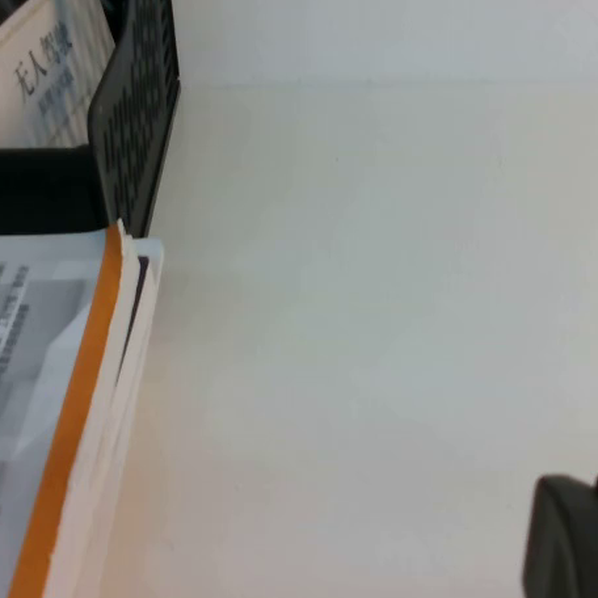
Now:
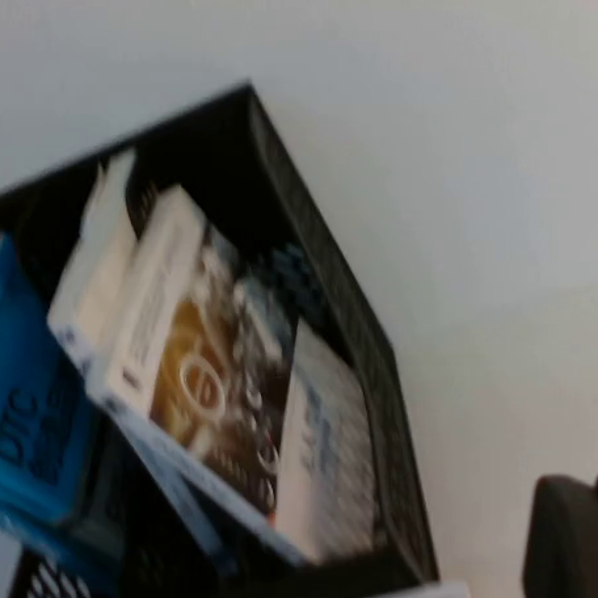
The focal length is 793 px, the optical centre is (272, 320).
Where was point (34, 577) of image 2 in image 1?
out of view
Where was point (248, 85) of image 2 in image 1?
out of view
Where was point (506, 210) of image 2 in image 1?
out of view
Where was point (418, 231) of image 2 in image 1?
out of view
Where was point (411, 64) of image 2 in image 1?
out of view
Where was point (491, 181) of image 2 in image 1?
out of view
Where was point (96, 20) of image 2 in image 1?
out of view
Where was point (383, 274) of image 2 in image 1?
out of view
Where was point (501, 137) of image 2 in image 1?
out of view
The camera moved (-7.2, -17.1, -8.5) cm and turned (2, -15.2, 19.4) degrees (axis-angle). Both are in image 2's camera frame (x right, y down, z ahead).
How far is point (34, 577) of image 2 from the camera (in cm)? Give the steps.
In image 1: out of view, so can't triangulate
Depth by eye ~ 52.7 cm
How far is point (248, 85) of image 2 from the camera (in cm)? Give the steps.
In image 1: out of view, so can't triangulate
Depth by eye ~ 49.9 cm
